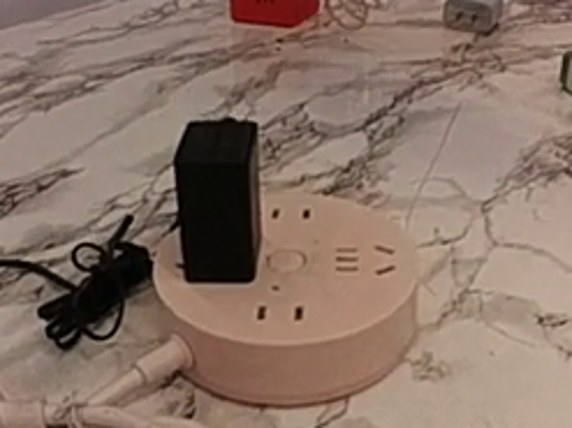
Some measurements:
Placing cropped thumbnails of the round pink socket hub and the black adapter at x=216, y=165 side by side in their original left-to-right order, which would be at the left end, the round pink socket hub or the black adapter? Answer in JSON.
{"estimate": "the black adapter"}
With pixel x growing to the right, is the x of the black adapter minus the x of the round pink socket hub positive or negative? Answer in JSON.
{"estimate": "negative"}
